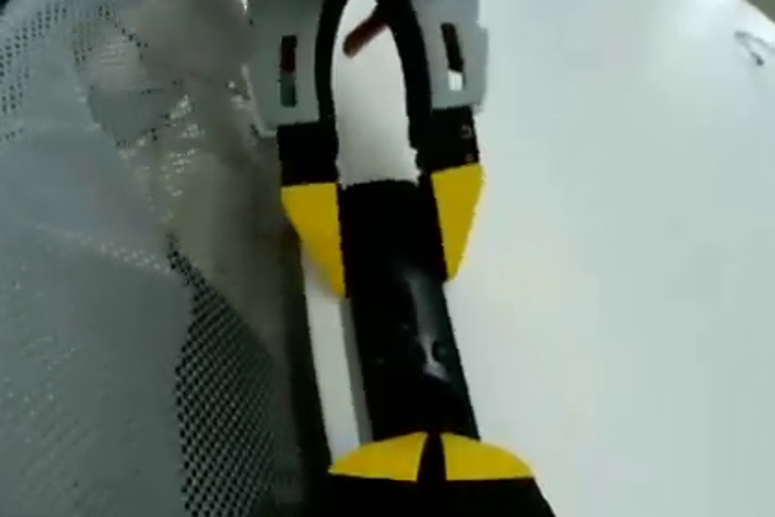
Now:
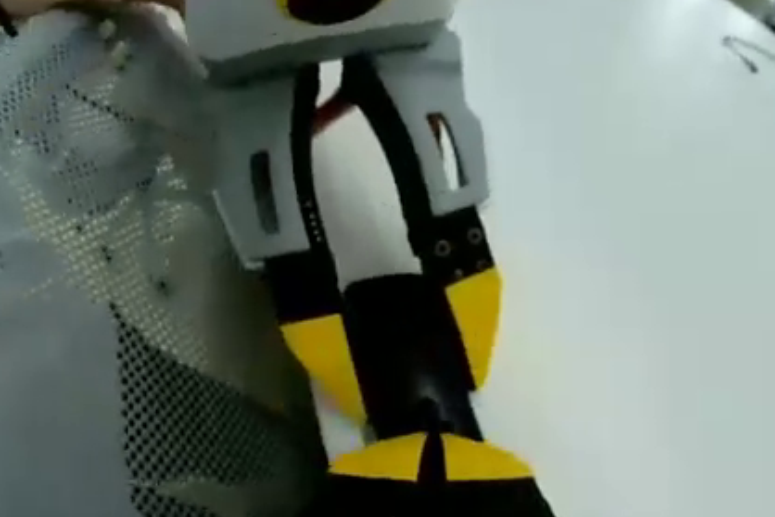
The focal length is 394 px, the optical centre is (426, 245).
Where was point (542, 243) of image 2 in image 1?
[539, 177]
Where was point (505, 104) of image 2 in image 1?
[516, 58]
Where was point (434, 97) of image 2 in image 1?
[450, 11]
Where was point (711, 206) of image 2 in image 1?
[706, 172]
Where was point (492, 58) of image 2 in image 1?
[508, 19]
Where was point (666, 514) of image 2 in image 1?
[645, 449]
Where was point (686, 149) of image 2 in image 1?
[687, 120]
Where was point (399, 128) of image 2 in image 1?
[417, 39]
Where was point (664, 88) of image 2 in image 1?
[672, 65]
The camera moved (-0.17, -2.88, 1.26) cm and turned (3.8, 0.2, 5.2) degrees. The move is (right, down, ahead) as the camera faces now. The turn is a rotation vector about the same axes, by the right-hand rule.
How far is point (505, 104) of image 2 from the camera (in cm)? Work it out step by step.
Match in image 1: (516, 58)
Lens distortion: too large to triangulate
Estimated depth ≈ 27.3 cm
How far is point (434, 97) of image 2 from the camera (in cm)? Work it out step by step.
Match in image 1: (450, 11)
Lens distortion: too large to triangulate
Estimated depth ≈ 12.0 cm
